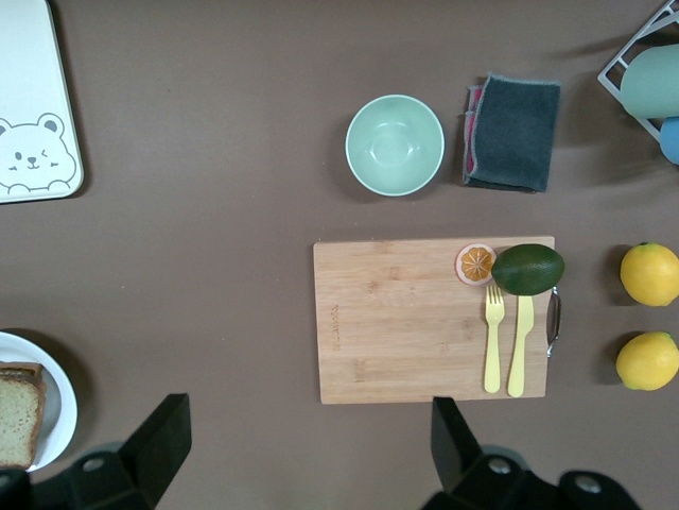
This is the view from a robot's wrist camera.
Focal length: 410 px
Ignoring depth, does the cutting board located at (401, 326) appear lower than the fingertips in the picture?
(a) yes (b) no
(b) no
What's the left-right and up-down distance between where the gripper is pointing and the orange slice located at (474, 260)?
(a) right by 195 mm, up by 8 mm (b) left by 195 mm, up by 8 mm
(a) right by 195 mm, up by 8 mm
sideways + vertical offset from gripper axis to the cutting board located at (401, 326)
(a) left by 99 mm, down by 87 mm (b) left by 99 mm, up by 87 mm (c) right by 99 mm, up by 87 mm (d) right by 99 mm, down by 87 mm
(d) right by 99 mm, down by 87 mm
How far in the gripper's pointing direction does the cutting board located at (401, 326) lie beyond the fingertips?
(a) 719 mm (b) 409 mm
(b) 409 mm
